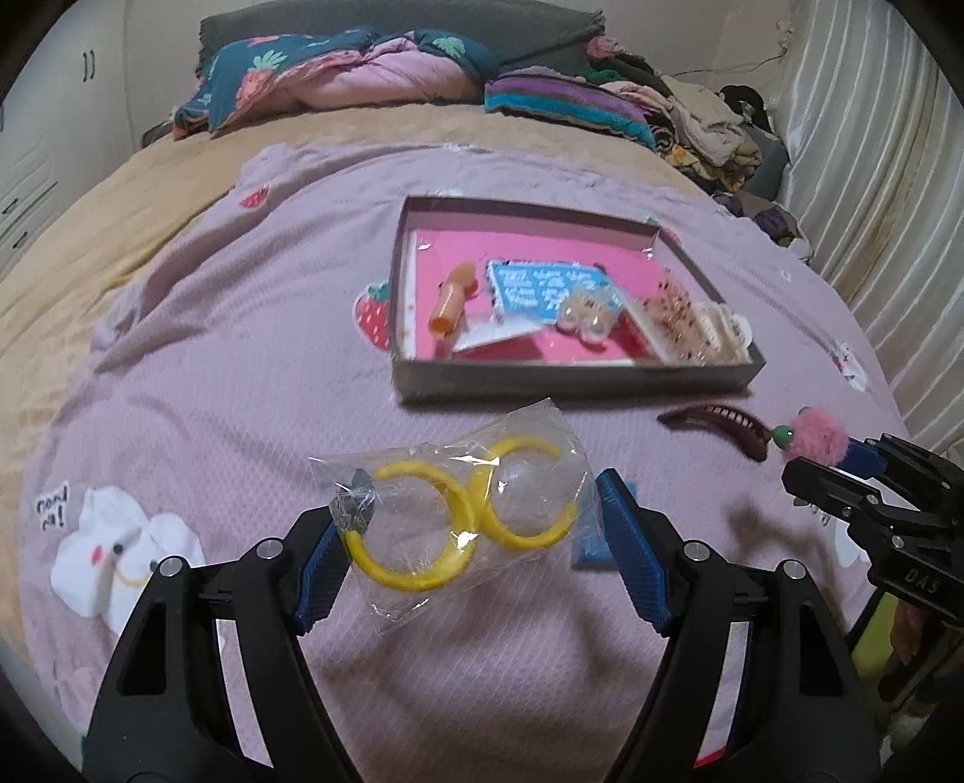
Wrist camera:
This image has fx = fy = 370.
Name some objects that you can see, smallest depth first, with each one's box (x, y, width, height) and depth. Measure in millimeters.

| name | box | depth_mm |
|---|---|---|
| brown hair clip | [657, 403, 114, 59] | 221 |
| white hair claw clip | [556, 286, 63, 60] | 270 |
| blue card | [487, 260, 122, 65] | 311 |
| pink cardboard box | [389, 197, 376, 204] | 354 |
| striped pillow | [484, 73, 172, 78] | 899 |
| pile of clothes | [584, 36, 179, 159] | 1218 |

